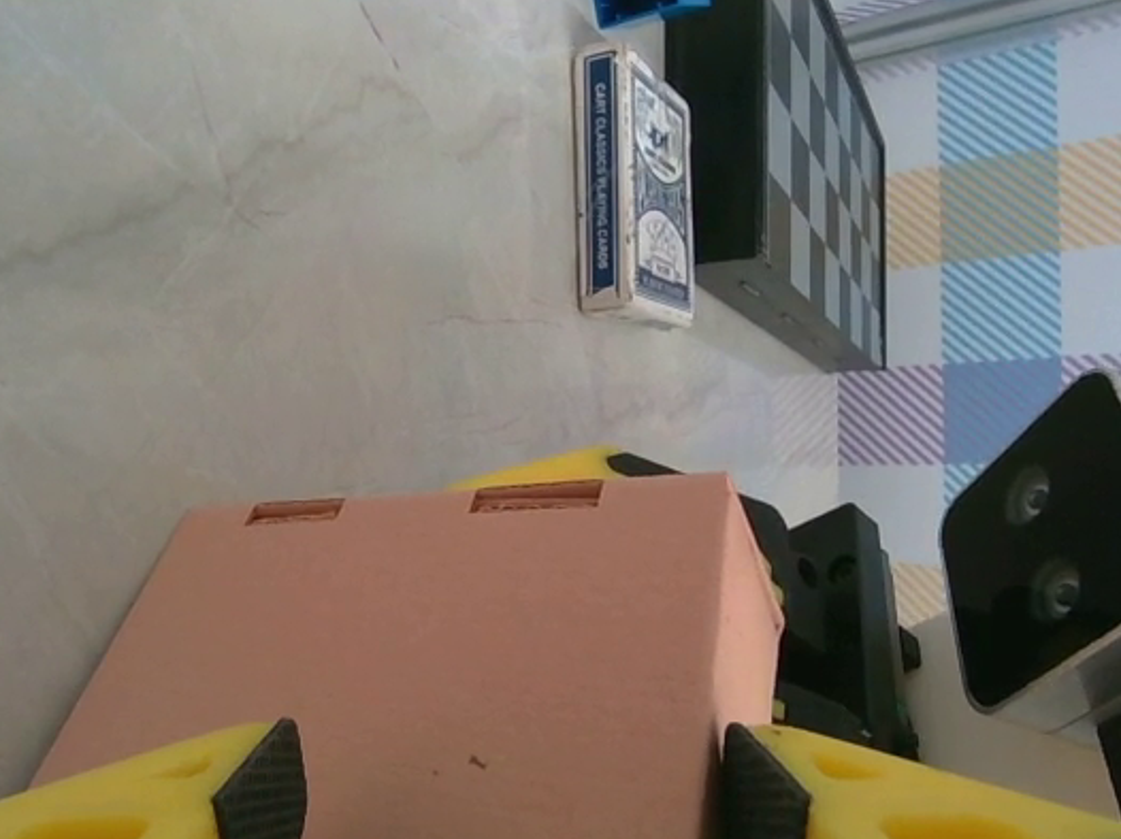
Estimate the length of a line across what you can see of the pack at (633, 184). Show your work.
True size: about 9.1 cm
Edges: (629, 49), (637, 317)
Apparent size = sqrt((637 - 629)^2 + (317 - 49)^2) = 268 px
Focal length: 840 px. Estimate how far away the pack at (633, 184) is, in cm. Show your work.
Distance = focal length * true size / apparent size = 840 * 9.1 / 268 = 28.5 cm
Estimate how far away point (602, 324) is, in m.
0.309
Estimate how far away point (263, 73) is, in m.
0.172
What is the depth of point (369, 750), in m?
0.102
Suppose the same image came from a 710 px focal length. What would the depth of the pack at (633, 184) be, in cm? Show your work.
Distance = focal length * true size / apparent size = 710 * 9.1 / 268 = 24.1 cm
